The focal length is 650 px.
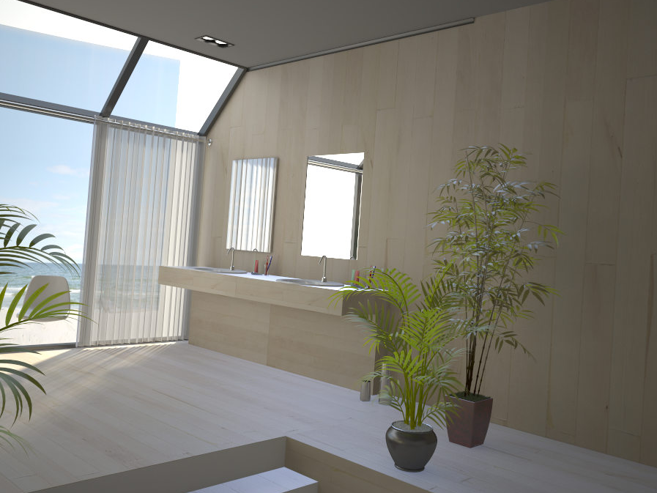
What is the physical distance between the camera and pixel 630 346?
3.73 m

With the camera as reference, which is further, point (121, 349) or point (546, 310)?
point (121, 349)

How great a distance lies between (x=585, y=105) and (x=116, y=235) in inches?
164

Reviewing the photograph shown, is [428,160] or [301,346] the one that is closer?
[428,160]

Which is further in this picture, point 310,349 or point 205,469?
point 310,349

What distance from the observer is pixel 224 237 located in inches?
252

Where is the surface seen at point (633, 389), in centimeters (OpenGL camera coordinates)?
(172, -80, -371)

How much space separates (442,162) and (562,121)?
907 mm

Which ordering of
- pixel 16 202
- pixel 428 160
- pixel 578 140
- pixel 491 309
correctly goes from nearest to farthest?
pixel 578 140 → pixel 491 309 → pixel 428 160 → pixel 16 202

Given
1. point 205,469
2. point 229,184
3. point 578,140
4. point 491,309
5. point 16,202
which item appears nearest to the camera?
point 205,469

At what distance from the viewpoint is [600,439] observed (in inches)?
151

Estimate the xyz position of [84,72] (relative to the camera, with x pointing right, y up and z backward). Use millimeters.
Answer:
(-5871, 4178, -15397)

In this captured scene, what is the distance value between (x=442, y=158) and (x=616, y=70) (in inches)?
50.7

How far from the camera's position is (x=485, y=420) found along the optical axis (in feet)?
12.4

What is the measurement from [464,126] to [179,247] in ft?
10.6

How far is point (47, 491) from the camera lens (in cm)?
273

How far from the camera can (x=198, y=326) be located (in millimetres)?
6415

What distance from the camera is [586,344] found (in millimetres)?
3899

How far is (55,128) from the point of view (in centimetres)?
1514

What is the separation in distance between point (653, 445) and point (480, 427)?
0.93 metres

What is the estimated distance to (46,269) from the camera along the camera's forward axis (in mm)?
15174

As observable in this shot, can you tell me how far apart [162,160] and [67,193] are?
1019 centimetres

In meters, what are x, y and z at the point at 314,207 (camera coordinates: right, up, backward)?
(-0.12, 0.33, -5.55)
